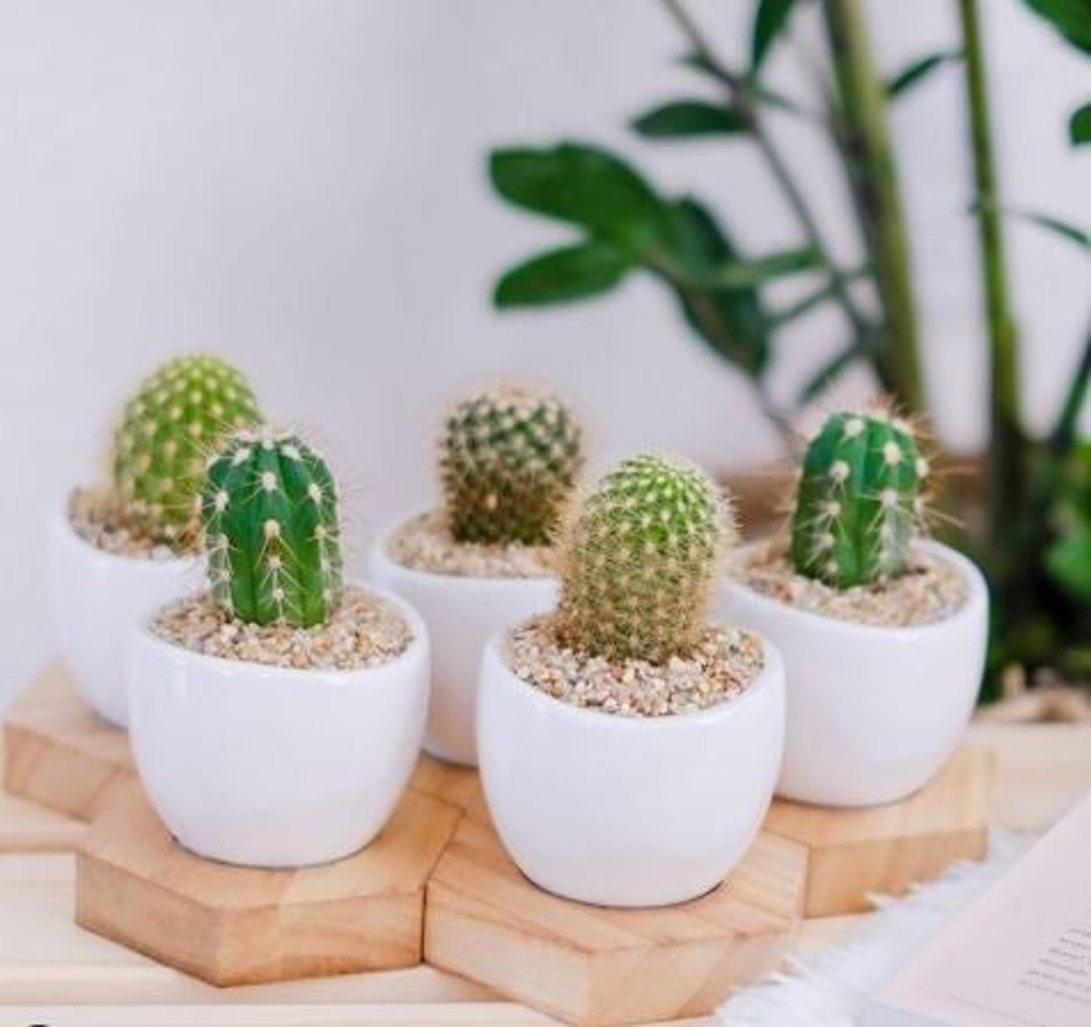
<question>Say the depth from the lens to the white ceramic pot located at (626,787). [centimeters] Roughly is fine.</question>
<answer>I'd estimate 73cm.</answer>
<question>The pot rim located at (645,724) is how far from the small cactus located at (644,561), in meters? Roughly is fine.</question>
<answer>It's about 0.04m.</answer>
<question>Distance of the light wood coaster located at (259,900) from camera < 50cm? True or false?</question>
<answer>false</answer>
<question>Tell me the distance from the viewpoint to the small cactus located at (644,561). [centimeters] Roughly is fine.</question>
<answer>Estimated at 74cm.</answer>
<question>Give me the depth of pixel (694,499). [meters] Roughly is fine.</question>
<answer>It's 0.74m away.</answer>
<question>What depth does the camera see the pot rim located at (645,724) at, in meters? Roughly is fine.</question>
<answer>About 0.73m.</answer>
